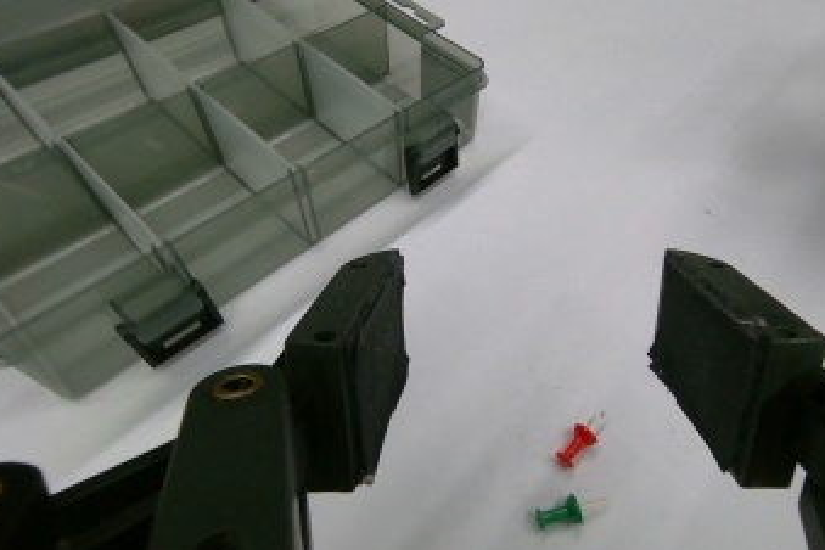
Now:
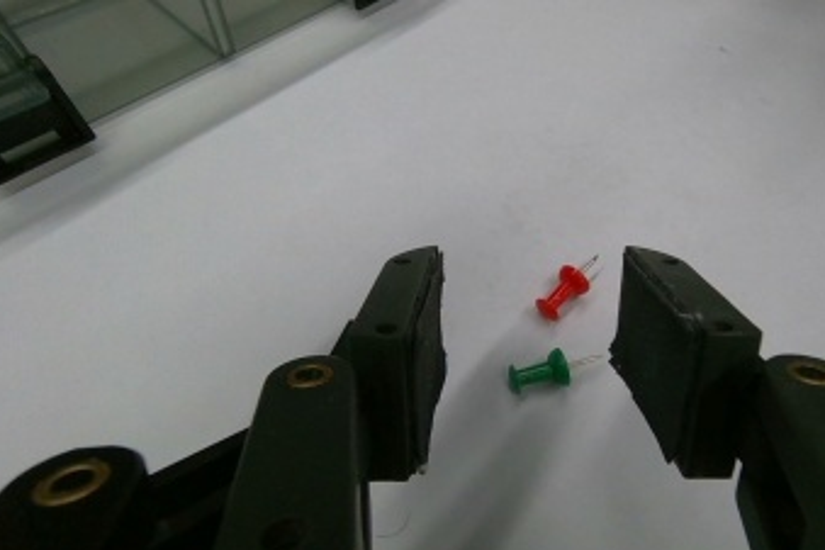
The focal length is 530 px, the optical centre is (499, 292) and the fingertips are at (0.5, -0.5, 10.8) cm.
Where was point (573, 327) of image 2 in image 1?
[584, 473]
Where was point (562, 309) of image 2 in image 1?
[576, 459]
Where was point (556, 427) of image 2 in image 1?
out of view
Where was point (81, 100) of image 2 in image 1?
[212, 292]
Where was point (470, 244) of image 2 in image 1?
[502, 398]
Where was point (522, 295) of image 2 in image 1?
[544, 446]
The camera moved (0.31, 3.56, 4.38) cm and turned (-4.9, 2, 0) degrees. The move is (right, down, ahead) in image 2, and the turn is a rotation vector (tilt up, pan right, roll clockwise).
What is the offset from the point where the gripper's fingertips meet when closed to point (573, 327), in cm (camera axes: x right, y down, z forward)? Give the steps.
In image 1: (584, 473)
Lens distortion: small
With the camera's turn undone = (584, 473) rotated by (4.9, -2, 0) degrees = (563, 423)
Disparity in y = 423 - 327 = 96 px
Pixels from centre = 423 - 292 = 131 px
Depth = (focal length * move down - pixels from centre * move ahead) / disparity = (530 * 3.56 - 131 * 4.38) / 96 = (1886.8 - 573.78) / 96 = 1313.02 / 96 = 13.7 cm
Right of the camera = (x - centre x) * depth / focal length = (573 - 499) * 13.7 / 530 = 1.9 cm
Down from the camera = (y - centre y) * depth / focal length = (327 - 292) * 13.7 / 530 = 0.9 cm
From the fingertips = (right, down, depth) - fingertips = (1.9, 0.9, 13.7) - (0.5, -0.5, 10.8) = (1.4, 1.4, 2.9) cm
Would closing now pinch that exact spot? no
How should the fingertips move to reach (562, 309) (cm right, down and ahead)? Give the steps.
In image 1: (576, 459)
Lens distortion: small
With the camera's turn undone = (576, 459) rotated by (4.9, -2, 0) degrees = (556, 410)
Disparity in y = 410 - 309 = 101 px
Pixels from centre = 410 - 292 = 118 px
Depth = (focal length * move down - pixels from centre * move ahead) / disparity = (530 * 3.56 - 118 * 4.38) / 101 = (1886.8 - 516.84) / 101 = 1369.96 / 101 = 13.6 cm
Right of the camera = (x - centre x) * depth / focal length = (562 - 499) * 13.6 / 530 = 1.6 cm
Down from the camera = (y - centre y) * depth / focal length = (309 - 292) * 13.6 / 530 = 0.4 cm
From the fingertips = (right, down, depth) - fingertips = (1.6, 0.4, 13.6) - (0.5, -0.5, 10.8) = (1.1, 0.9, 2.8) cm
Would closing now pinch that exact spot? no
